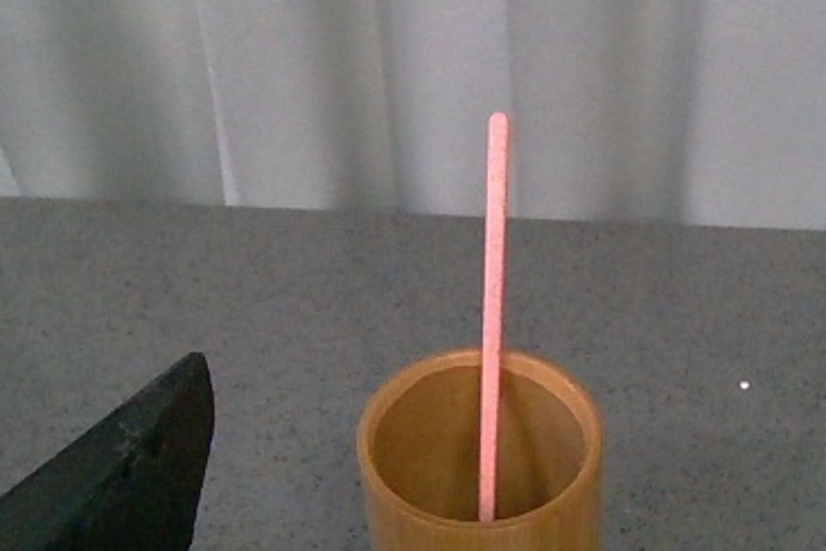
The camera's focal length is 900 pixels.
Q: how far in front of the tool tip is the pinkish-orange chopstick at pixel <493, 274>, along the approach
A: 18.0 cm
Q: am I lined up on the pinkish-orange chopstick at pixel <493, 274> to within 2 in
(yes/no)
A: no
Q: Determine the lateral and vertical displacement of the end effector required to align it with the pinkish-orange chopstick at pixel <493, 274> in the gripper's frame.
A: left: 0.8 cm / down: 11.7 cm
